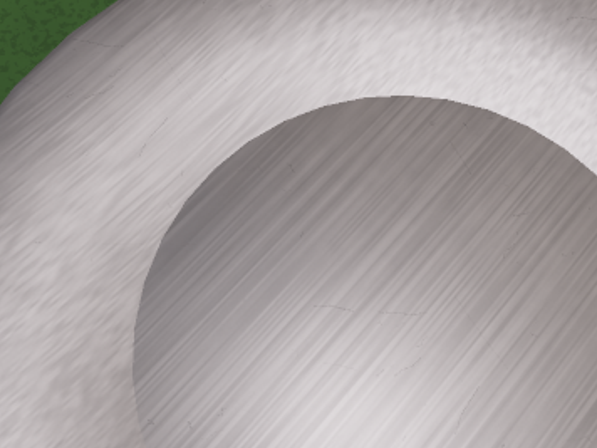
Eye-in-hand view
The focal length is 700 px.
Work out whether the point at (565, 364) or the point at (257, 81) is the more distant one. Reply in plain English. The point at (257, 81) is further.
Under 8 cm from the camera, the plate at (393, 289)? no
Which of the two, the point at (576, 416) or the point at (233, 72), is further from the camera? Reply in plain English. The more distant is the point at (233, 72).
distance camera the point at (295, 287)
Reply in plain English. About 19.2 cm from the camera.
Less than 50 cm between the lens and the point at (7, 15)? yes
Estimate depth: the point at (265, 84). Reply in plain English. The camera is 21.2 cm from the point at (265, 84).
